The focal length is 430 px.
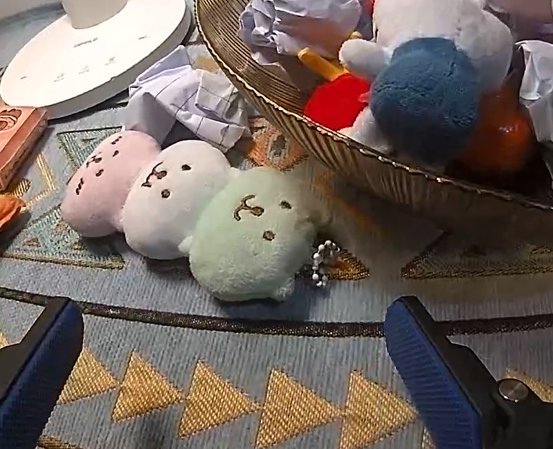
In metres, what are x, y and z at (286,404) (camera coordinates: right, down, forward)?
(0.004, 0.060, 0.135)

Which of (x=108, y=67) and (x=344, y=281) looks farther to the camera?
(x=108, y=67)

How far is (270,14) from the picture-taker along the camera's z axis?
0.156m

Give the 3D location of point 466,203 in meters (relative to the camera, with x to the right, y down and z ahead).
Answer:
(0.044, -0.004, 0.091)

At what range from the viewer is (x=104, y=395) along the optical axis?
0.144 m

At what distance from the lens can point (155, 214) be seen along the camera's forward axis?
0.154 m

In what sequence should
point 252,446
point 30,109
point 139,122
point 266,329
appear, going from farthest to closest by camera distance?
point 30,109 > point 139,122 > point 266,329 > point 252,446

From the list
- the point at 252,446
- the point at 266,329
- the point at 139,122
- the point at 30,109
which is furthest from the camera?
the point at 30,109

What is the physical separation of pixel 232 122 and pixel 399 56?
9.5cm

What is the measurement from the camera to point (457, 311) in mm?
142

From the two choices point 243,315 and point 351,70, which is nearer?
point 351,70

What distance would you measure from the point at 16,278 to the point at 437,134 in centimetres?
19.4

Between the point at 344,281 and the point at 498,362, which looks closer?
the point at 498,362

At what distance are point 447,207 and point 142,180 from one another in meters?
0.115

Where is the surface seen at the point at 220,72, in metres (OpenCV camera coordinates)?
(-0.033, -0.092, 0.245)

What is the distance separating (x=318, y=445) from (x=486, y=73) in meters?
0.135

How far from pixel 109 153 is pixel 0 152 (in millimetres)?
94

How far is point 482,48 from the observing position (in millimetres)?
125

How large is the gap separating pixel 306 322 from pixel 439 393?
0.071m

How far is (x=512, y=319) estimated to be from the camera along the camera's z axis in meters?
0.136

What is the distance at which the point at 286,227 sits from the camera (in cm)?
14.2

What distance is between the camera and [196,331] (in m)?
0.155

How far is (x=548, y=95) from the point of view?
0.126m
